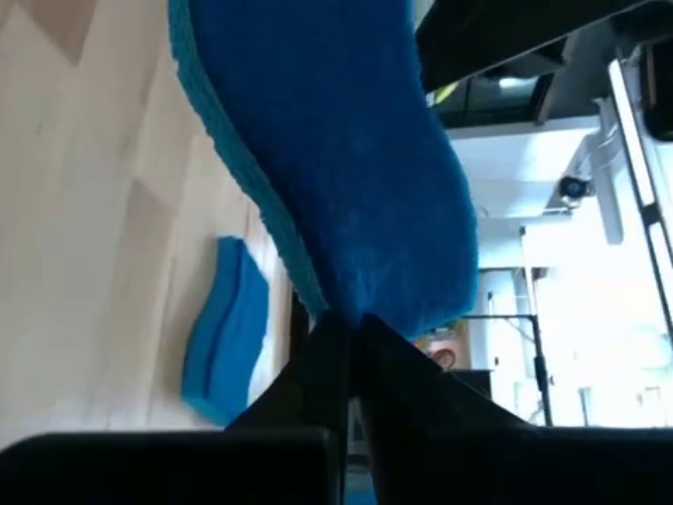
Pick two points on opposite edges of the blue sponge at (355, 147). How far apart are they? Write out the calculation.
Real size ~ 4.8 cm
Edges: (241, 185), (437, 120)
Apparent size = sqrt((437 - 241)**2 + (185 - 120)**2) = 206 px
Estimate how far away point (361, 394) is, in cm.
8.9
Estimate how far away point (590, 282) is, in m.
3.738
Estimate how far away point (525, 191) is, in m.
4.350
